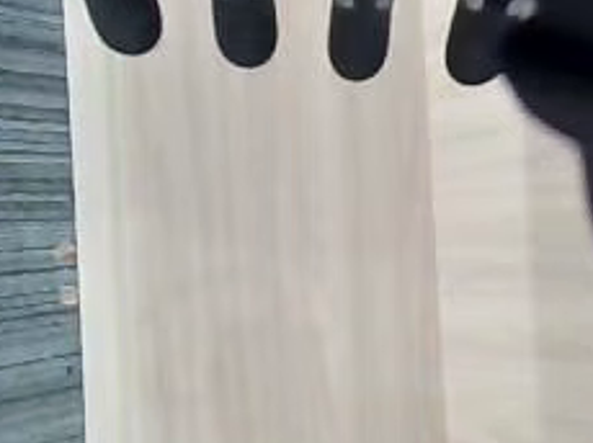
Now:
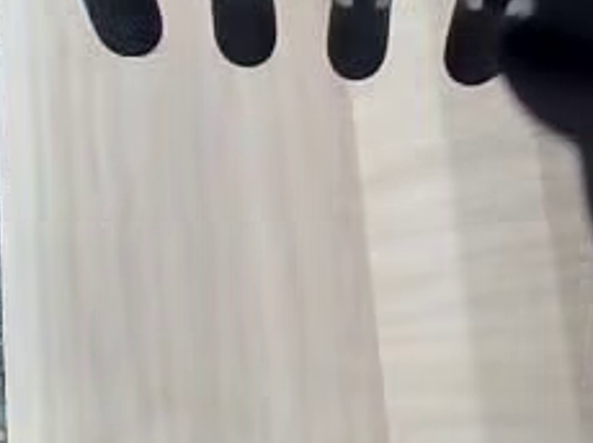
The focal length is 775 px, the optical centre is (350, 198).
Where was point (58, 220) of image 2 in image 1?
hidden
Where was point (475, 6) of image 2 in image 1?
on the gripper
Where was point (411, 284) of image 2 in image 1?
[468, 138]
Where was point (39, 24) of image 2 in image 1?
out of view
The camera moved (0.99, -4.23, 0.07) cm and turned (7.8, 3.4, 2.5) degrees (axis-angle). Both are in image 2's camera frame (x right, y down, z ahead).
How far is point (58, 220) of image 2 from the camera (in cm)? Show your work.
In image 1: hidden, so can't triangulate
Estimated depth ≈ 52.4 cm
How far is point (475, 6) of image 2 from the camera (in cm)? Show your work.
In image 1: it moves with the camera, so can't triangulate
Estimated depth ≈ 14.7 cm
